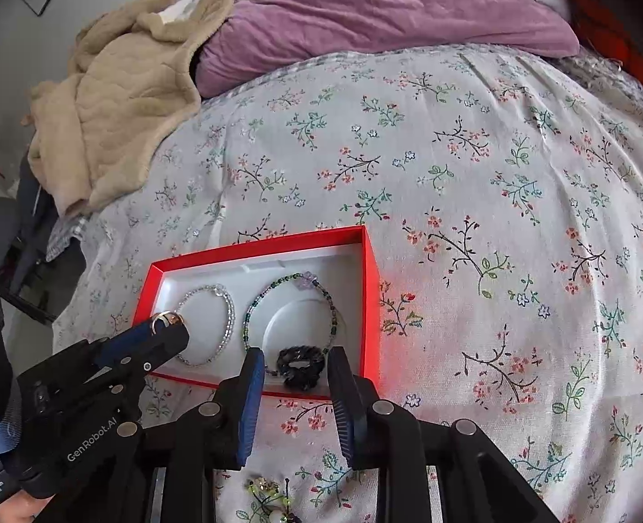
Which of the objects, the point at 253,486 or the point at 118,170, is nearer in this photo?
the point at 253,486

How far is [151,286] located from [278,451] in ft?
0.54

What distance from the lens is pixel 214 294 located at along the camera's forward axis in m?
0.19

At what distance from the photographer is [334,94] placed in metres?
0.28

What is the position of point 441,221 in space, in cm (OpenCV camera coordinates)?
(9.0, -3.1, 19.3)

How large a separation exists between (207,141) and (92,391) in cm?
35.1

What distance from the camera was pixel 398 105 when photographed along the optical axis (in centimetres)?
25.0

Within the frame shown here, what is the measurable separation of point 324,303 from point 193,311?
0.344 ft

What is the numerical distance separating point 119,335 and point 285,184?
206mm

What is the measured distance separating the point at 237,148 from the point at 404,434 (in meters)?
0.33

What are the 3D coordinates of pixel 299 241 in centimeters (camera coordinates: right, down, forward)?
(-1.4, -1.3, 17.0)

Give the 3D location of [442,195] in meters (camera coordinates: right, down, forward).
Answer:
(0.097, -0.054, 0.203)

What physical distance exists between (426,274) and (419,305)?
2.3cm

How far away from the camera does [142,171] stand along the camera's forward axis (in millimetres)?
389

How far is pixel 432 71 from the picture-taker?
0.831 feet

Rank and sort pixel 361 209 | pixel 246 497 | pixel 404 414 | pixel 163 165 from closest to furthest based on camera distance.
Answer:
pixel 404 414
pixel 246 497
pixel 361 209
pixel 163 165

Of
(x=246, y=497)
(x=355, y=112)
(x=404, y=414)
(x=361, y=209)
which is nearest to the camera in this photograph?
(x=404, y=414)

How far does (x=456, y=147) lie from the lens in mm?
218

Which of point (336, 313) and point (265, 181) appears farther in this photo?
point (265, 181)

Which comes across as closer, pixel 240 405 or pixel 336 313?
pixel 240 405

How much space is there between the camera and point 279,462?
142 mm

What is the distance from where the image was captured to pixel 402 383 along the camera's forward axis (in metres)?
0.15

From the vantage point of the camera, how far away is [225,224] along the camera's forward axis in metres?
0.28
